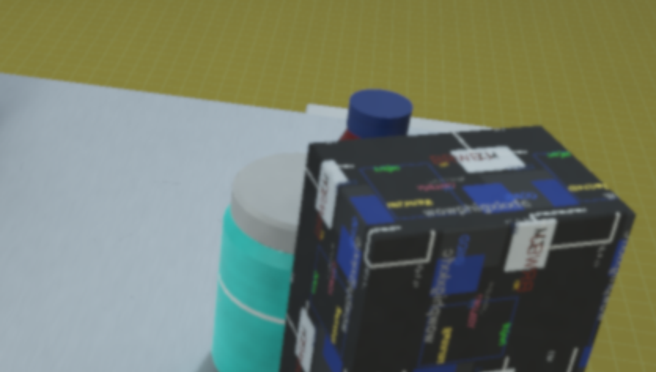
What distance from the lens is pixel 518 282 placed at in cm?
38.5

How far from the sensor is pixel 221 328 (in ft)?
1.66

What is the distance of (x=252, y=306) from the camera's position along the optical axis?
1.575 ft

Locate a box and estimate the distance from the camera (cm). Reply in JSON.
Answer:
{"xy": [436, 334], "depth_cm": 38.5}

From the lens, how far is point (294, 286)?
1.409 feet

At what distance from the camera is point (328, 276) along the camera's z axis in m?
0.39

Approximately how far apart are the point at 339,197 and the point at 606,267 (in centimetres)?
9.8

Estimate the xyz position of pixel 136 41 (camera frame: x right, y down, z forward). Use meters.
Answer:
(-0.483, -0.365, 2.734)

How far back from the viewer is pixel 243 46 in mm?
2780

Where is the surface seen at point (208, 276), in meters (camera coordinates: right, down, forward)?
(-0.065, 0.049, 0.590)

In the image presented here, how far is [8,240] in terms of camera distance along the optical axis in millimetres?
595

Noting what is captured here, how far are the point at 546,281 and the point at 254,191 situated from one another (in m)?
0.14

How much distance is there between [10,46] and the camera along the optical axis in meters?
2.63
